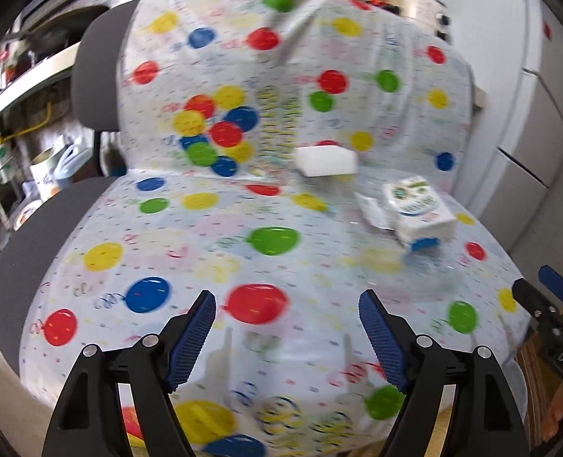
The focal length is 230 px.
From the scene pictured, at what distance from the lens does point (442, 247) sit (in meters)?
0.271

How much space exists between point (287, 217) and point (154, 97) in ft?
0.933

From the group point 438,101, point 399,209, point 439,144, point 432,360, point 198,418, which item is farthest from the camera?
point 439,144

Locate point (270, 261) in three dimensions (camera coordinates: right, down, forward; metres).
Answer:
(-0.010, 0.029, 0.207)

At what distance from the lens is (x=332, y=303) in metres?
0.179

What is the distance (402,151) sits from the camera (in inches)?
15.05

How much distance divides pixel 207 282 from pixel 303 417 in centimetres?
13.1

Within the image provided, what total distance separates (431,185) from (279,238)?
0.393 metres

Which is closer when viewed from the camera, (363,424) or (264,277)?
(363,424)

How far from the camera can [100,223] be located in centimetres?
23.1

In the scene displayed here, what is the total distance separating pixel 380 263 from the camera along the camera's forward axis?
0.228 metres

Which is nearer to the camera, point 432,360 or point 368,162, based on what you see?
point 432,360

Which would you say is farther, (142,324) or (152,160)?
(152,160)

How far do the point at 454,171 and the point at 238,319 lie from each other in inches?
20.23

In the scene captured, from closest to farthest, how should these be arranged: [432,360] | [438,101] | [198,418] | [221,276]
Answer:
1. [432,360]
2. [198,418]
3. [221,276]
4. [438,101]

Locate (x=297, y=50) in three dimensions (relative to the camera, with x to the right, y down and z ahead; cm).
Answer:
(2.1, -26.3, 26.6)

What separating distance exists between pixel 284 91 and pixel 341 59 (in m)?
0.109

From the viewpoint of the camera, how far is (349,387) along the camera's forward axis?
0.134 metres

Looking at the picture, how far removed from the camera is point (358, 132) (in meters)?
0.358

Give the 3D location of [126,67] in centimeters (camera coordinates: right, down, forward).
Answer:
(-25.3, -26.4, 24.1)

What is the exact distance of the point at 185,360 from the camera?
70 mm

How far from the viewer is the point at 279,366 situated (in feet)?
0.463

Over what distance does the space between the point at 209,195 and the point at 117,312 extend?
18.5 centimetres
